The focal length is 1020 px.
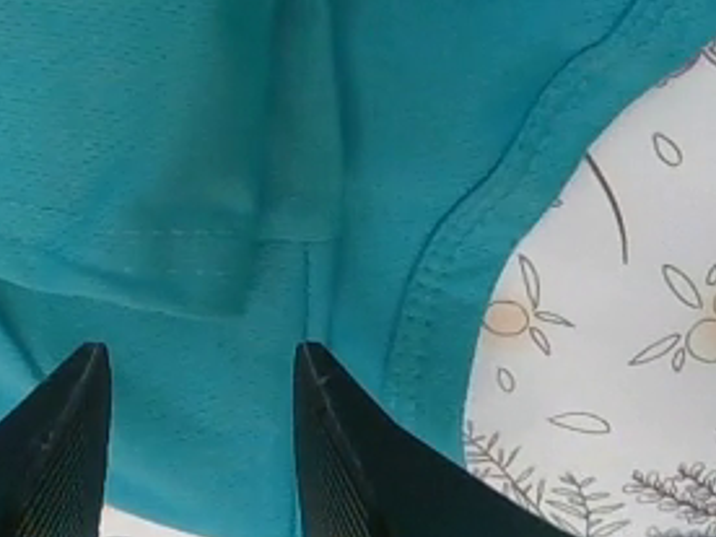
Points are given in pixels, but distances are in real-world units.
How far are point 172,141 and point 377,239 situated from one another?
0.134 ft

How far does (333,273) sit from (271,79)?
0.039m

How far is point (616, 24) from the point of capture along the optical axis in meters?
0.155

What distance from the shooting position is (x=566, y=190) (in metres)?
0.179

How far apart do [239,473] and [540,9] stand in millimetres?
103

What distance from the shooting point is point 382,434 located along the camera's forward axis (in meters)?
0.108

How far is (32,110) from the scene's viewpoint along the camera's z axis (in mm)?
158

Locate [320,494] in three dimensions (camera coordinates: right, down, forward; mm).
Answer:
(-4, 25, 113)

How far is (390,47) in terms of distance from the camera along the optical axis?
16.1 cm

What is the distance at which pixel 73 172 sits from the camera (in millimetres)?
160

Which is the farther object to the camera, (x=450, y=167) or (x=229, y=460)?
(x=229, y=460)

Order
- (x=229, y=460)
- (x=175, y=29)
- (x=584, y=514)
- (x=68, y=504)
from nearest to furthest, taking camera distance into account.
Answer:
(x=68, y=504) < (x=175, y=29) < (x=229, y=460) < (x=584, y=514)

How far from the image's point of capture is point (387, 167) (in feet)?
0.563

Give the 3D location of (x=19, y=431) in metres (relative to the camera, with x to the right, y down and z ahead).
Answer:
(-0.035, 0.017, 0.104)

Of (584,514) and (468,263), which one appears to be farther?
(584,514)

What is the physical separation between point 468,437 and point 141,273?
0.080 meters

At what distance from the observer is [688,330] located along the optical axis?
0.195m

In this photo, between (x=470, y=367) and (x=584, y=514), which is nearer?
(x=470, y=367)

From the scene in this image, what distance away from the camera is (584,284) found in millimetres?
190

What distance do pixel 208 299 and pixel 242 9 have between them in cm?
4.8

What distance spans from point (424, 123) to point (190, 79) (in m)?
0.038

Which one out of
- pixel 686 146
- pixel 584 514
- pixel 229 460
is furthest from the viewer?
pixel 584 514

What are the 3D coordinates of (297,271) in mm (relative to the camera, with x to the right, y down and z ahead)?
(-11, 0, 181)
